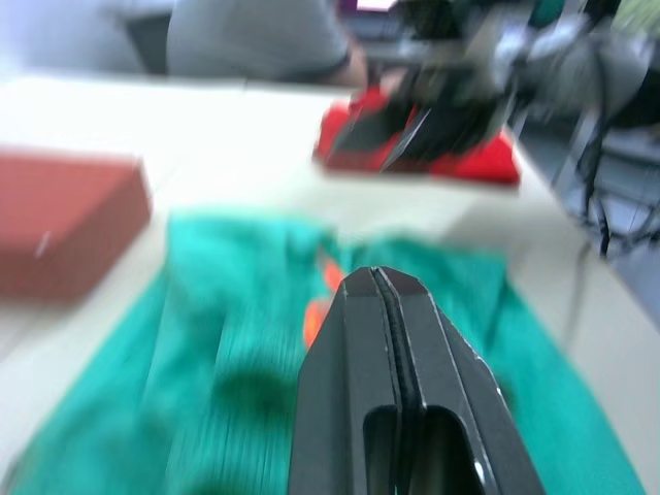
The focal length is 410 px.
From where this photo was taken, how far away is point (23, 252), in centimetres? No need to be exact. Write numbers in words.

Twenty-four centimetres

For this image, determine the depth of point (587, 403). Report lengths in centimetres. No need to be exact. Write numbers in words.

Twenty-one centimetres

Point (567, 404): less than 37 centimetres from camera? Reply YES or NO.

YES

